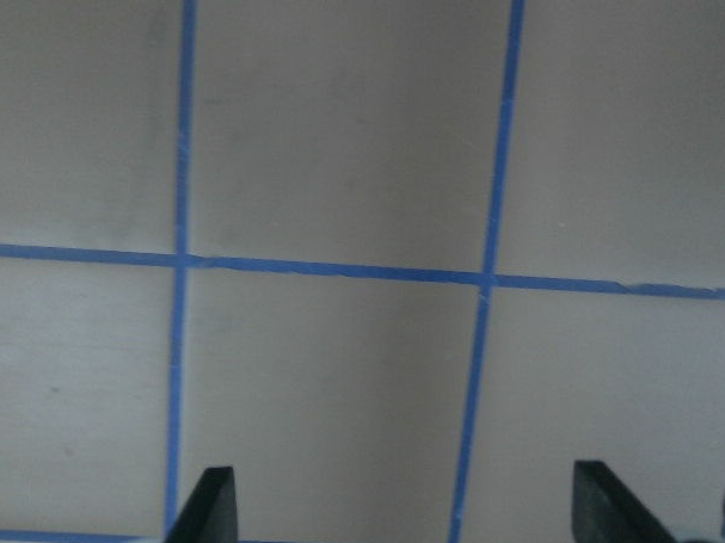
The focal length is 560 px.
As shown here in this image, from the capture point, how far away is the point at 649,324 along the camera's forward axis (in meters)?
0.450

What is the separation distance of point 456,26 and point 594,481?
359 mm

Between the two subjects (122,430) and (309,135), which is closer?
(309,135)

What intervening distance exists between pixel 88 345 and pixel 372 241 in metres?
0.235

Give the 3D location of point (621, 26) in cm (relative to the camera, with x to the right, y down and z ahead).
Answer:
(19.2, -18.2, 41.3)

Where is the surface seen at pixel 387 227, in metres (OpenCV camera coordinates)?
(0.019, -0.034, 0.428)

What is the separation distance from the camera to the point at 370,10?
0.403 metres

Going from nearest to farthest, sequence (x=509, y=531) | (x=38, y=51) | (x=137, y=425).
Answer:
(x=38, y=51)
(x=137, y=425)
(x=509, y=531)

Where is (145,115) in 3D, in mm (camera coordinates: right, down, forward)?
(-159, -115, 407)

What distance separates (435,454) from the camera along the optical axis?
1.505ft

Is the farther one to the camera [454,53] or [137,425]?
[137,425]

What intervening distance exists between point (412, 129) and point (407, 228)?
7.4 cm

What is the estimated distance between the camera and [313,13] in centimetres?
40.2

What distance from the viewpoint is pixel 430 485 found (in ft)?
1.519

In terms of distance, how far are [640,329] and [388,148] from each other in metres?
0.251

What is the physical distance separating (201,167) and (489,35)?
23.4 centimetres

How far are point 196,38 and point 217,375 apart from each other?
0.254m

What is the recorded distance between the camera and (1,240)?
416mm

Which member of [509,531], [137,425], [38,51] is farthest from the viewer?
[509,531]

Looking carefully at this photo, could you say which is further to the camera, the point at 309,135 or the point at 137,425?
the point at 137,425

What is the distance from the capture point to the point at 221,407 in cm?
44.4

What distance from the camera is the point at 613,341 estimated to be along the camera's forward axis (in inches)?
17.76

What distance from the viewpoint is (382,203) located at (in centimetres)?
42.5
